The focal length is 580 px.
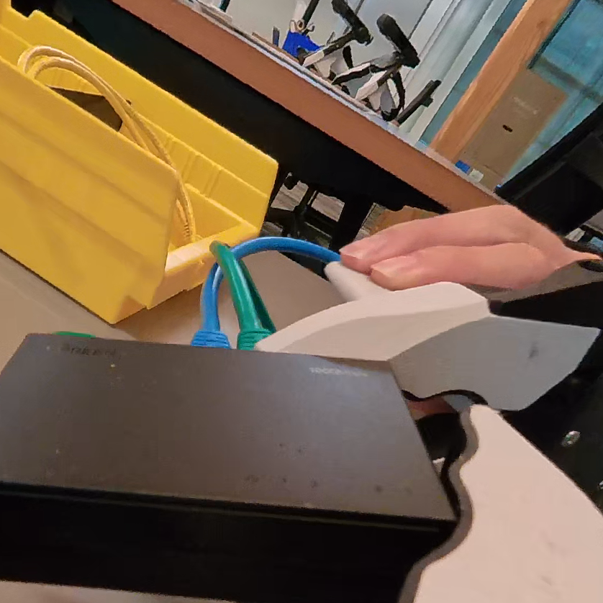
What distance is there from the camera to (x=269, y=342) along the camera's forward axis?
0.462ft

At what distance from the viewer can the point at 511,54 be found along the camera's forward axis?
3872 mm

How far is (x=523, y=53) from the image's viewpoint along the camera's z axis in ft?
12.654

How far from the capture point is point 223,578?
92mm

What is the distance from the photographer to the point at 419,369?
151mm

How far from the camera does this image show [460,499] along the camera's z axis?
0.307ft

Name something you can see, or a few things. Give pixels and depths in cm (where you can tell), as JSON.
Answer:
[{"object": "off-white coiled cord", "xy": [104, 92]}, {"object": "flat black metal ethernet switch", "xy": [179, 443], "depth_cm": 9.8}]

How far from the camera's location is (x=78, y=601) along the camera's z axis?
0.175 metres
